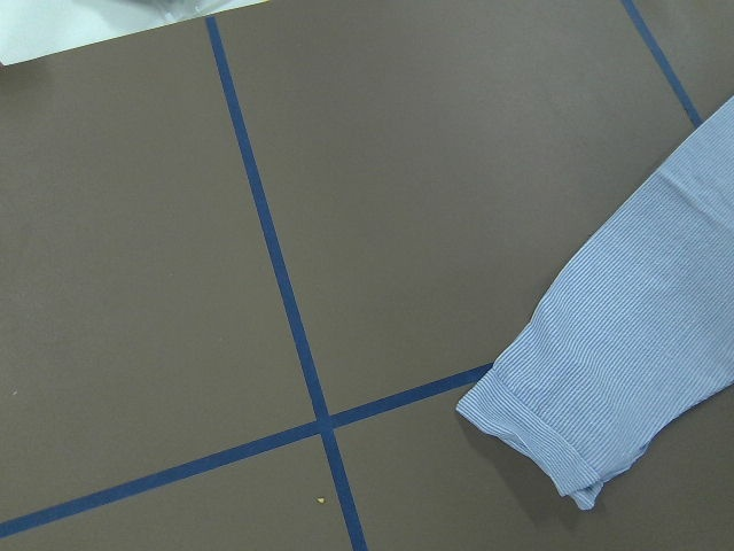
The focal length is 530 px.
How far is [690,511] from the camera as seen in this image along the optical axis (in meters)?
0.388

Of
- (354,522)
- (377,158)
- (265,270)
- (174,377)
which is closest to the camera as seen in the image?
(354,522)

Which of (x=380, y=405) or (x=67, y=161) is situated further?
(x=67, y=161)

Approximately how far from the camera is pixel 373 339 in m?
0.421

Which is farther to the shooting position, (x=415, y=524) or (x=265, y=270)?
(x=265, y=270)

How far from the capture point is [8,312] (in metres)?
0.420

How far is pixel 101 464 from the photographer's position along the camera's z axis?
1.275 feet

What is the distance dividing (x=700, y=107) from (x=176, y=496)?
55.7cm

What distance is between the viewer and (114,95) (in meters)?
0.482

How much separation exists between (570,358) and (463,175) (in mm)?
177

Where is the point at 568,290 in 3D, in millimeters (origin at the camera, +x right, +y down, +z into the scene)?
(163, 10, 433)

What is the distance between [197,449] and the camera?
393mm

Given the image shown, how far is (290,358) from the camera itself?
0.414 meters

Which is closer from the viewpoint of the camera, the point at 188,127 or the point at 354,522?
the point at 354,522

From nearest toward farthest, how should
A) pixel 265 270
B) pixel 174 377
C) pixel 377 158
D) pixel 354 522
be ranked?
pixel 354 522 → pixel 174 377 → pixel 265 270 → pixel 377 158

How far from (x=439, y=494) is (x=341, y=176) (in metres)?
0.267

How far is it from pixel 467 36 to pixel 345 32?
116 millimetres

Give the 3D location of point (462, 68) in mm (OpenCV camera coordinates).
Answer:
(89, -197, 499)

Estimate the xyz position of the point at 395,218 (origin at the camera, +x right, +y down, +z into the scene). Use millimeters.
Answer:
(23, -51, 452)

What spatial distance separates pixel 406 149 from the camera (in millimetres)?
471

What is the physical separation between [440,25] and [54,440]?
48.7cm

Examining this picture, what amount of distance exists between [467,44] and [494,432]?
0.355 meters

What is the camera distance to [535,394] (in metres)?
0.405
